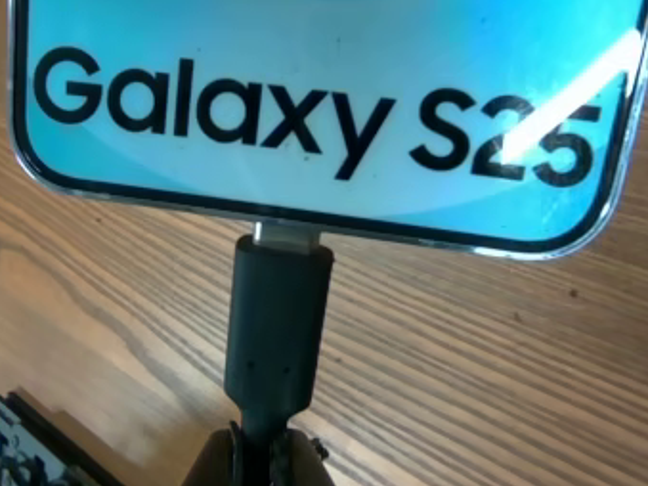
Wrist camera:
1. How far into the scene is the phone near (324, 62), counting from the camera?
I'd say 7 centimeters.
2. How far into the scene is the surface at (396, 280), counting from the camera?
I'd say 34 centimeters.
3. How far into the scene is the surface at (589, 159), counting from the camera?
I'd say 7 centimeters.
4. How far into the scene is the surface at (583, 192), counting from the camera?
I'd say 7 centimeters.
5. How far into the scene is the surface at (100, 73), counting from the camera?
I'd say 7 centimeters.
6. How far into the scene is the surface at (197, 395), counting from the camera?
I'd say 42 centimeters.
